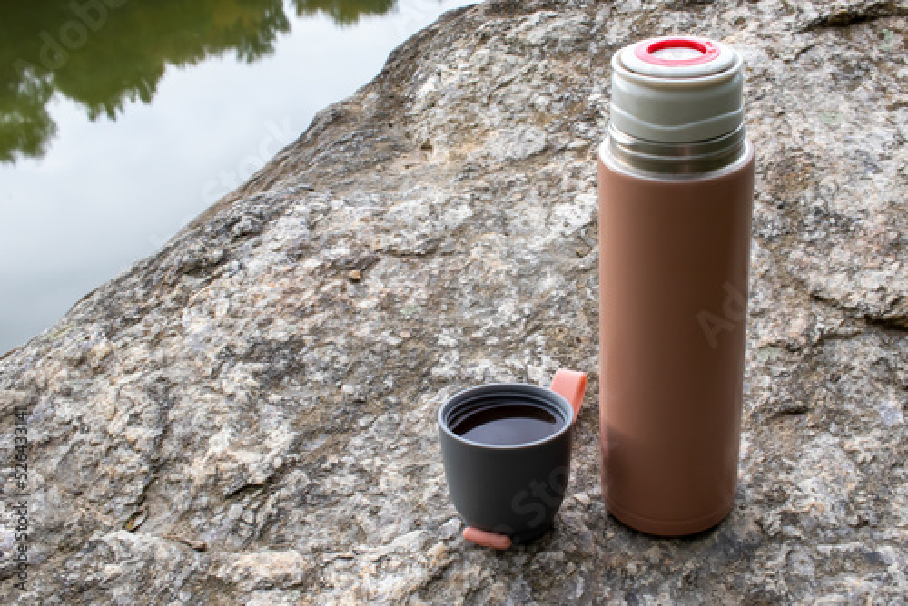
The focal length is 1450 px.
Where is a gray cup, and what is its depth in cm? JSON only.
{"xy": [513, 467], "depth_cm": 67.5}
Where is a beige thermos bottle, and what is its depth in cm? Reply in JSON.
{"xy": [672, 283], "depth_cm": 66.1}
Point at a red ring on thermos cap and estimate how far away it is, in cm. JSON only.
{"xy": [678, 44], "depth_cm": 65.3}
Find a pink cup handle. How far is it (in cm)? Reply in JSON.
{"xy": [576, 400], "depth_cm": 77.5}
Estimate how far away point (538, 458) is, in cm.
67.5
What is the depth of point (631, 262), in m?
0.665
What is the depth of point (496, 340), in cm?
85.5
